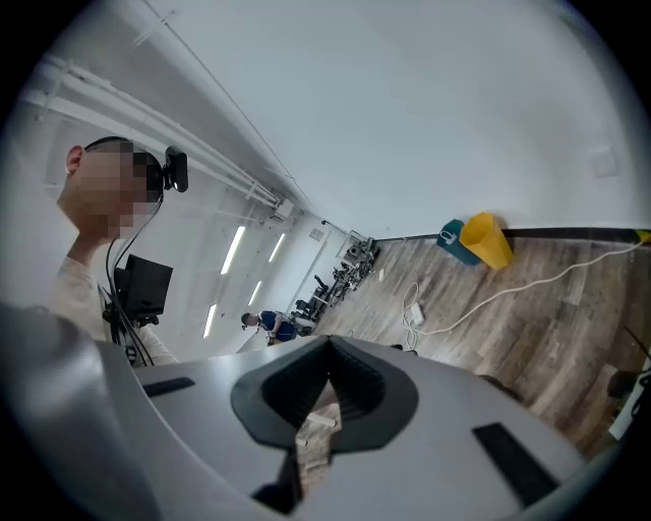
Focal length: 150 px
**Question:** For the log: distance between pixel <428, 307> and pixel <184, 258> in meters?
**Answer:** 4.54 m

**Question:** Quick one: depth of pixel <295, 171> in meters?
**Answer:** 2.17 m

**Question:** Between pixel <426, 291> and pixel <184, 258>, how much farther out is the latter in meters?
**Answer:** 1.53 m

**Question:** Is pixel <428, 307> out past 2 m from the camera?
**Answer:** nope

